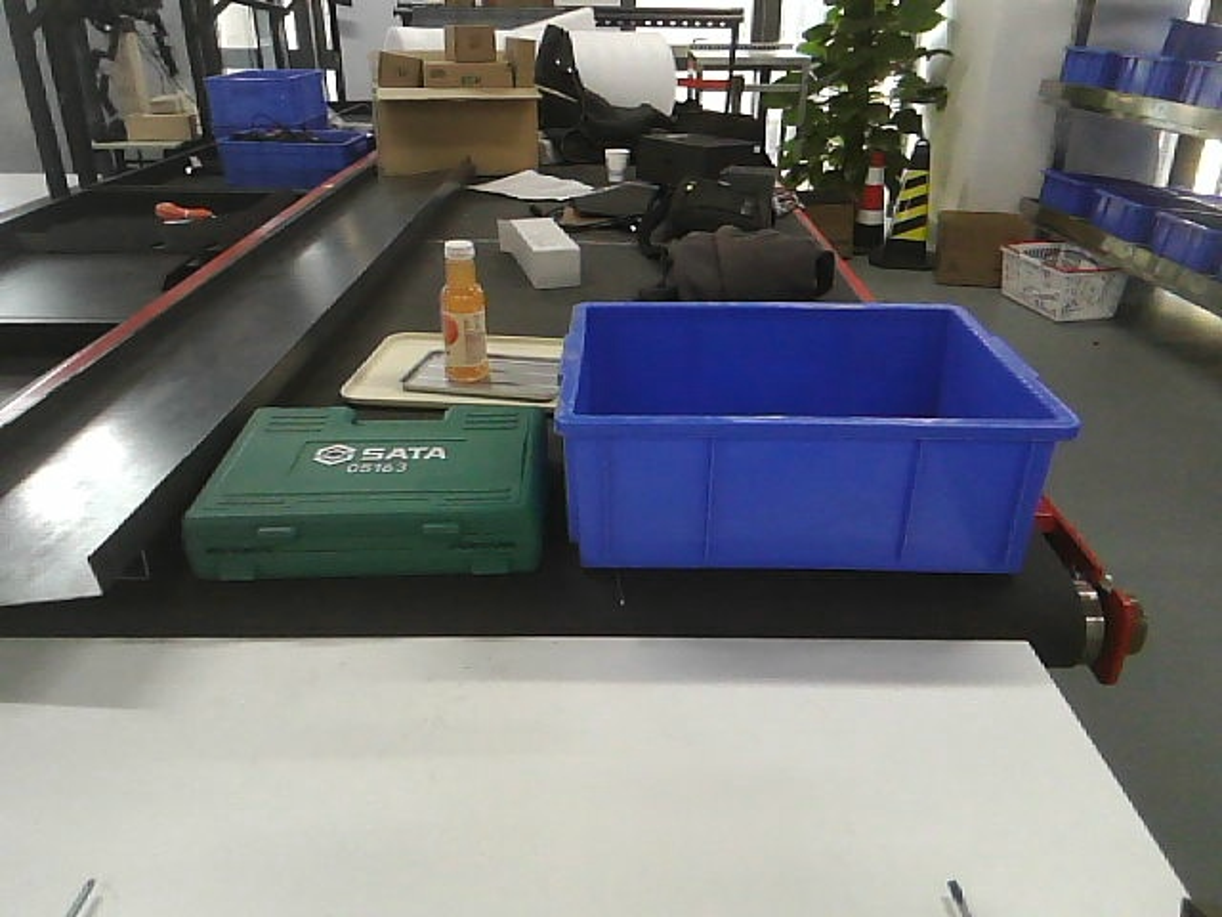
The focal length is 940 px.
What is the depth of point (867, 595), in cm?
93.1
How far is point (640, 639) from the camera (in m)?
0.914
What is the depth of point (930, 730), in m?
0.805
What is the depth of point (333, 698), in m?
0.846
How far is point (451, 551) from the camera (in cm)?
91.9
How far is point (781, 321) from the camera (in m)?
1.156
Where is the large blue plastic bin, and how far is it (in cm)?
(720, 438), 86.4 cm
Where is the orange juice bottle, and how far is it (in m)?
(463, 314), 1.322 m
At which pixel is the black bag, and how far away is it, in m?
(741, 195), 2.149 m
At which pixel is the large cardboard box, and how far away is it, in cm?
(419, 130), 265.7 cm
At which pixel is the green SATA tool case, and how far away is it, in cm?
(283, 493), 94.5 cm
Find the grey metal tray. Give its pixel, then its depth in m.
(535, 379), 1.384 m
